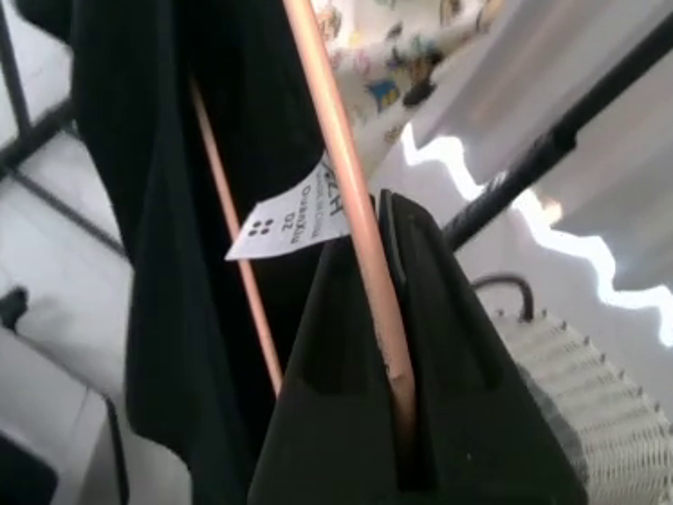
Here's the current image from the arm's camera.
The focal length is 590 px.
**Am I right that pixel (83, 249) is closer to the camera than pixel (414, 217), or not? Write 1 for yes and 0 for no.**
0

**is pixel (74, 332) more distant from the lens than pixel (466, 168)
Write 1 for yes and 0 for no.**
0

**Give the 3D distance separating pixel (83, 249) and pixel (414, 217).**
approximately 105.6 cm

